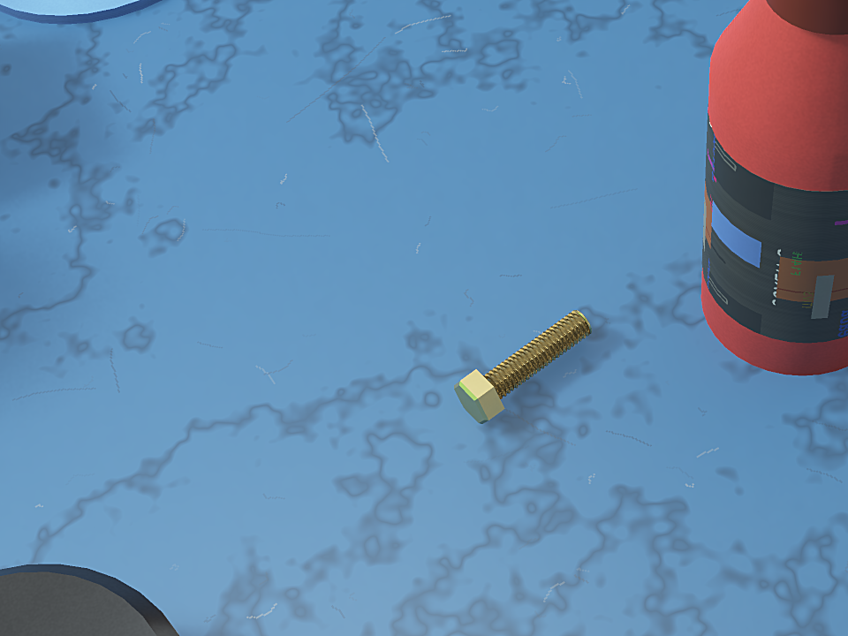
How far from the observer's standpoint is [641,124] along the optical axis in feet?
1.46

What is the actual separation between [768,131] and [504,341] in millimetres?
109

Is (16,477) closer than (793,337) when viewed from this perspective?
No

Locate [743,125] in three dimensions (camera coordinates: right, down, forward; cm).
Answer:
(6.9, -4.2, 32.7)

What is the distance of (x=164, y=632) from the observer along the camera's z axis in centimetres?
33.2

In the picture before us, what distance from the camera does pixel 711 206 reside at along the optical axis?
0.36m

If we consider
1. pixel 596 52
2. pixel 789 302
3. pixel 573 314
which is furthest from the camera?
pixel 596 52

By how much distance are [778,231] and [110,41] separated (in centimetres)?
24.8

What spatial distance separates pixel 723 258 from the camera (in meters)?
0.37

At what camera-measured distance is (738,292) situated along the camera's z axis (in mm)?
373

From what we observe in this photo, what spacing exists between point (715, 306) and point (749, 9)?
90mm

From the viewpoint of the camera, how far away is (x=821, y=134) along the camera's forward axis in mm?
318

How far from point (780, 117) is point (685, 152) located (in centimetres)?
11.7

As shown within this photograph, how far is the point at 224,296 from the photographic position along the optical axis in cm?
42.8

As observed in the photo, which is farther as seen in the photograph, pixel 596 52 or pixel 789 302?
pixel 596 52

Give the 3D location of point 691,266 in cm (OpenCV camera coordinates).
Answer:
(7.3, -1.4, 41.3)

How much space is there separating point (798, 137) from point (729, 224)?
4.1 cm

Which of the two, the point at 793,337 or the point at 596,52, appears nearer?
the point at 793,337

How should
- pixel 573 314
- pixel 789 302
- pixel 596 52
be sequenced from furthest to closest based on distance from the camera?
pixel 596 52 > pixel 573 314 > pixel 789 302

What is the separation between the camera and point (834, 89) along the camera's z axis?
31.3 centimetres

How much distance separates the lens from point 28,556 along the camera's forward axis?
386mm

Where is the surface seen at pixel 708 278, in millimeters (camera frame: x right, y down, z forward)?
(73, -10, 386)

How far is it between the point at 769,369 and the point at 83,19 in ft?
0.84
